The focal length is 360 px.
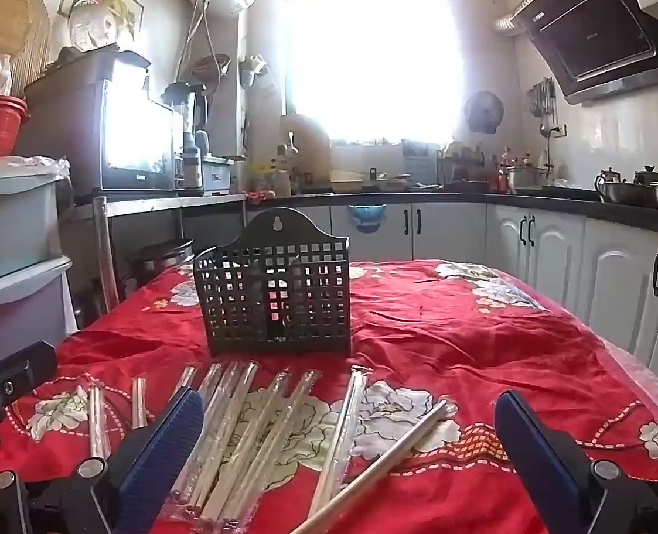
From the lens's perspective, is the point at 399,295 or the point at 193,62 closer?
the point at 399,295

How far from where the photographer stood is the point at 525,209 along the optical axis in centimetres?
136.3

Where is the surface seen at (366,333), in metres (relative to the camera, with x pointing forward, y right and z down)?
(0.426, 0.045, 0.080)

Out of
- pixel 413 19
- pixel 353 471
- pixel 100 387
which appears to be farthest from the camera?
pixel 413 19

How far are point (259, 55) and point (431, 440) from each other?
254.3 centimetres

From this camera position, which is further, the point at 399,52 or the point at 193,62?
the point at 399,52

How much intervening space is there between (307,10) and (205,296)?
2.66m

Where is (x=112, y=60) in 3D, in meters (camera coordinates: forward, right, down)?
(0.629, -0.513, -0.494)

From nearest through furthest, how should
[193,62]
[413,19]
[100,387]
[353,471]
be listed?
[353,471] < [100,387] < [193,62] < [413,19]

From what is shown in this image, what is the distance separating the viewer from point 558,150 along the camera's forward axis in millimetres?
1766

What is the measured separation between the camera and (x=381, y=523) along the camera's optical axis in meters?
0.16

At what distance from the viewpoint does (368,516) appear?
0.17m

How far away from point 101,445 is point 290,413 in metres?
0.17

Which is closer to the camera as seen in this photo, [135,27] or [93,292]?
[93,292]

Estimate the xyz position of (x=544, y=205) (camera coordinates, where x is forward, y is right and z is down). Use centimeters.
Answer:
(119.7, 82.5, -25.4)

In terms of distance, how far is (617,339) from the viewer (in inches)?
30.97

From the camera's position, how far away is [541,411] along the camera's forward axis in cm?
24.2

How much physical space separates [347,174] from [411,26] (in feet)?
4.27

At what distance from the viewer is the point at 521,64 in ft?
6.60

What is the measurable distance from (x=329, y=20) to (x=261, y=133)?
1042 mm

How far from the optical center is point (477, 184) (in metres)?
2.04

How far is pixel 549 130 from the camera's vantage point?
71.60 inches

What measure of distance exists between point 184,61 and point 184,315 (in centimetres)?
172.5
